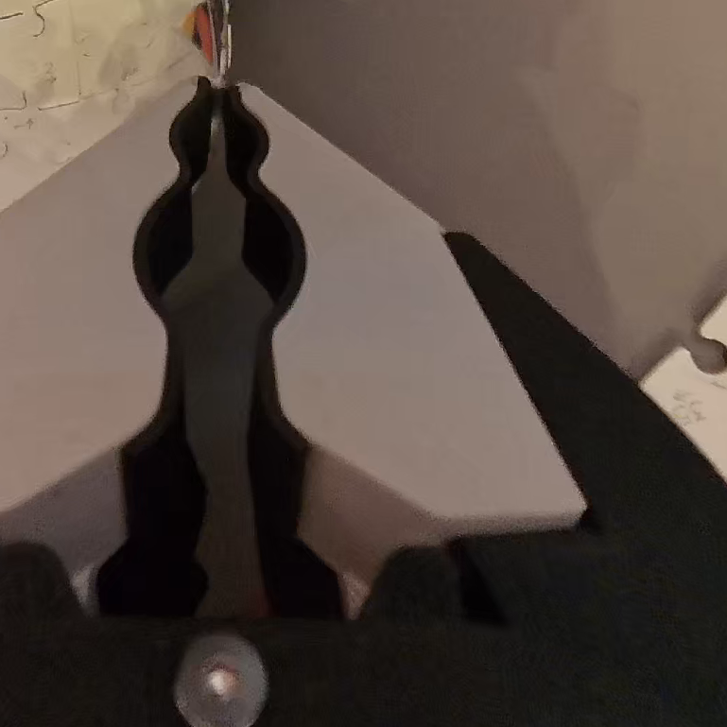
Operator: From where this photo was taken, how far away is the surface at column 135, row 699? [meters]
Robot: Around 0.05m.
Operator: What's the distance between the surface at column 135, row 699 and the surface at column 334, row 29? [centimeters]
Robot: Just about 14cm.
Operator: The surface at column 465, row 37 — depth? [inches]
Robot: 6in from the camera.
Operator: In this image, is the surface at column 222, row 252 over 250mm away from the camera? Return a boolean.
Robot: false
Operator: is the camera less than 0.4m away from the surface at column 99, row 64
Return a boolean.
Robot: true
